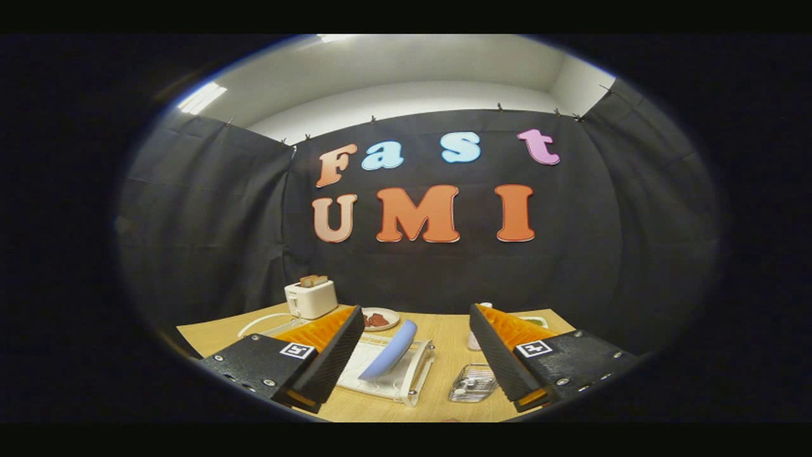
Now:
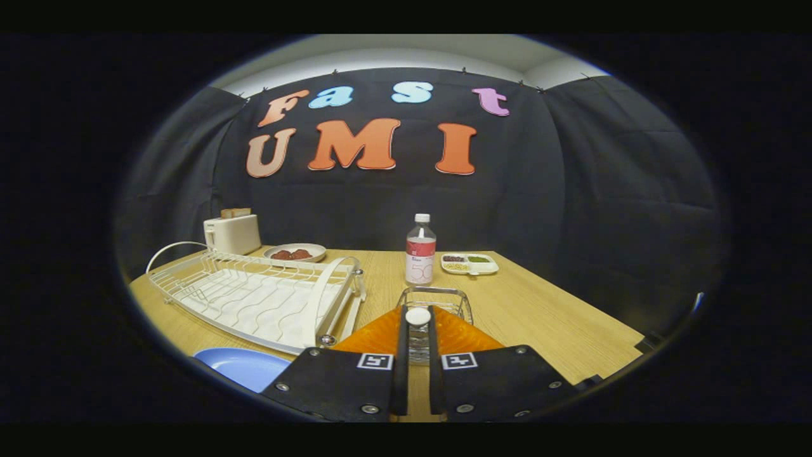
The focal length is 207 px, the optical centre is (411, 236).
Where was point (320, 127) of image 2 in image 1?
[380, 195]
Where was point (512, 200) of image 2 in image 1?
[569, 258]
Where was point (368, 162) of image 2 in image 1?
[433, 235]
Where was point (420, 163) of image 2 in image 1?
[483, 233]
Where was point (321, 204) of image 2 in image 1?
[393, 273]
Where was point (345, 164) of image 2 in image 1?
[411, 236]
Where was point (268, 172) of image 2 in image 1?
[338, 239]
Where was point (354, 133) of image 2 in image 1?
[415, 204]
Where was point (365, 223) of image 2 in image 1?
[434, 290]
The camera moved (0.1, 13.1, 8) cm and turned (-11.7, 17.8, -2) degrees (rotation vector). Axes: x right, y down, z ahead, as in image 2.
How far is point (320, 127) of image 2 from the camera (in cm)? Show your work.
In image 1: (380, 195)
Lens distortion: too large to triangulate
Depth ≈ 64.6 cm
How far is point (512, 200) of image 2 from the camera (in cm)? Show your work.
In image 1: (569, 258)
Lens distortion: too large to triangulate
Depth ≈ 75.2 cm
